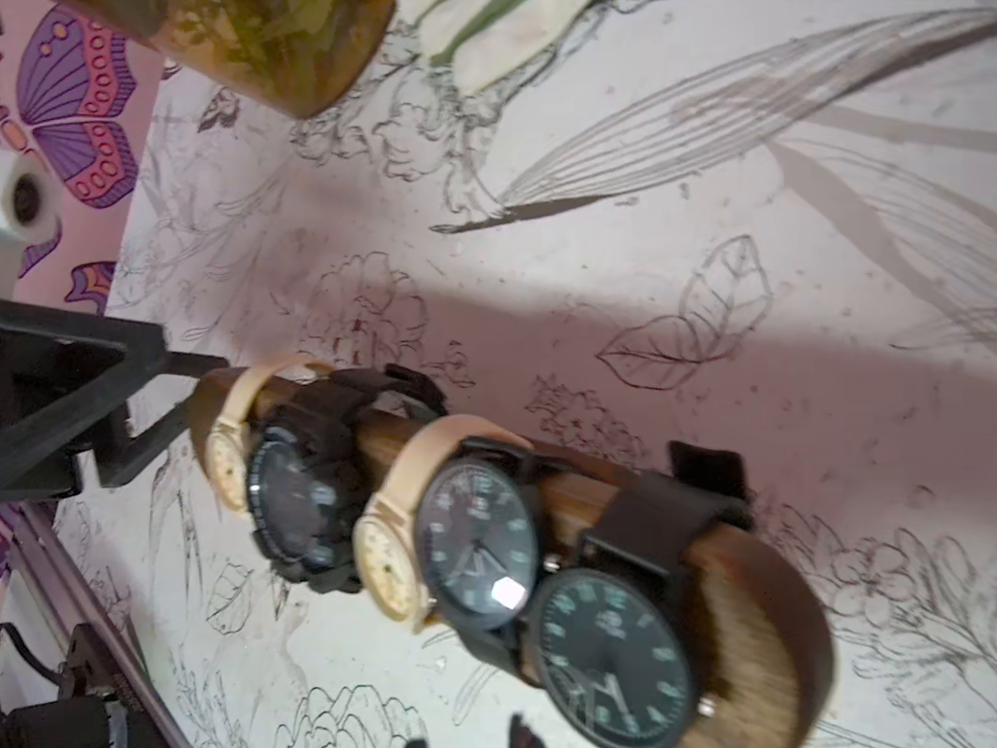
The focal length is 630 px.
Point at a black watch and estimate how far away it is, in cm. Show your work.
Position in the image: (305, 471)
Opposite edges: (277, 572), (374, 370)
Size in pixels = √((374 - 277)² + (572 - 370)²) = 224 px
Real size ≈ 7.1 cm
Distance = focal length · real size / size in pixels = 630 · 7.1 / 224 = 20.0 cm
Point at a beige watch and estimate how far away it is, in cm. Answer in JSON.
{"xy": [386, 526], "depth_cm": 18.0}
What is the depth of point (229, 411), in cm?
24.5
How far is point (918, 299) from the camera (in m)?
0.18
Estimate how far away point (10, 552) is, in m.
0.66
